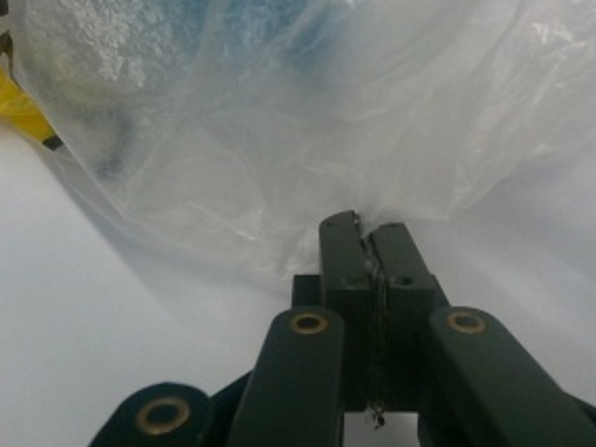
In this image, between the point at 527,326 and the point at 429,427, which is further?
the point at 527,326

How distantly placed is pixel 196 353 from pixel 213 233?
0.094 feet

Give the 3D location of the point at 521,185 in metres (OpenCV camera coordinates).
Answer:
(0.051, -0.009, 0.100)

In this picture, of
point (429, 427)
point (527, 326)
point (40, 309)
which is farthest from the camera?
point (40, 309)

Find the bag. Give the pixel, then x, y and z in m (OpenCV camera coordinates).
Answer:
(347, 108), at (0.012, -0.029, 0.113)

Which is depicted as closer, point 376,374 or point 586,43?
point 376,374

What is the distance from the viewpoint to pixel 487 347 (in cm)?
6.4

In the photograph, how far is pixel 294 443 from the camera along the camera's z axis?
0.162 feet

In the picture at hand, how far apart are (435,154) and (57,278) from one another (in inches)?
4.10

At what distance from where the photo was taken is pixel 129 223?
114mm

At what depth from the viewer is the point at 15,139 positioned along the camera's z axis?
15.6 centimetres

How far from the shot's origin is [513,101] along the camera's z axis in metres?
0.107

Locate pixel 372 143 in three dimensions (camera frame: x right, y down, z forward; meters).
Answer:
(0.018, -0.020, 0.112)

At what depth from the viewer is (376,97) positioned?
0.111 meters

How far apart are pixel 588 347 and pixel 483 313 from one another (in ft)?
0.142

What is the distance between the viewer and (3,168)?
15.0 centimetres

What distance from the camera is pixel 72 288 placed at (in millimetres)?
124

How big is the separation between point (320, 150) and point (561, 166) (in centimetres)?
5.7
